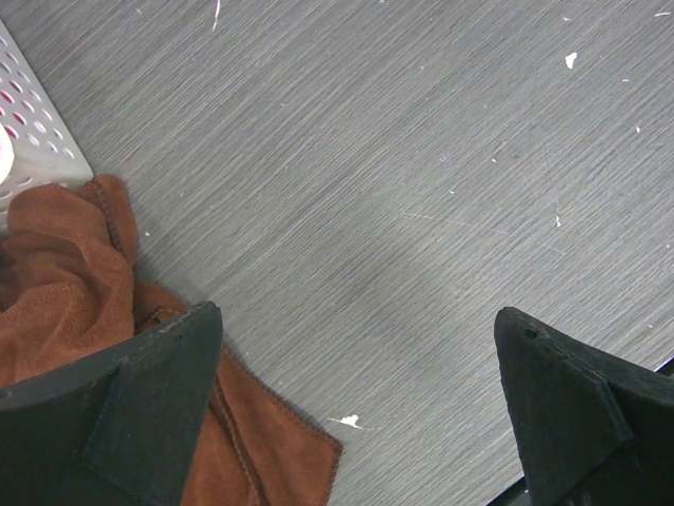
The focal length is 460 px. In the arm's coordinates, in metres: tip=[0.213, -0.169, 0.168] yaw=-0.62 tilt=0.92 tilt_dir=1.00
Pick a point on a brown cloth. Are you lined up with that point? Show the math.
Brown cloth: pixel (34, 299)
Where the gripper would land if lowered straight down: (375, 294)
Gap right in the image ≈ -0.183 m
Gap up in the image ≈ -0.002 m
Image right, in the arm's axes = (cos(yaw), sin(yaw)) = (cos(-0.62), sin(-0.62)) = (0.814, -0.581)
Image up, in the arm's axes = (-sin(yaw), cos(yaw)) = (0.581, 0.814)
Move = gap right × image right + gap up × image up = -0.183 × (0.814, -0.581) + (-0.002) × (0.581, 0.814) = (-0.150, 0.105) m
New position = tip + move = (0.213, -0.169) + (-0.150, 0.105) = (0.063, -0.064) m
Length of the move = √((-0.150)² + 0.105²) = 0.183 m
Lined up (within 0.02 m)? 0.183 ≥ 0.02, so no
